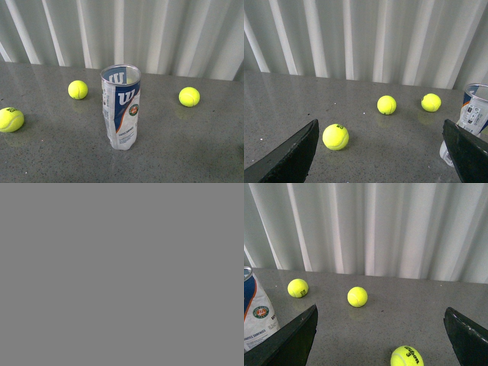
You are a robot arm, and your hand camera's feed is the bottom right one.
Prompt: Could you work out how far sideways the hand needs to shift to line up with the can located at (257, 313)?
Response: Left: 0.217 m.

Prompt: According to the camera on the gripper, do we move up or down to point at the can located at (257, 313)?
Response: Down.

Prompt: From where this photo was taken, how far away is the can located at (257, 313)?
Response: 0.289 m.

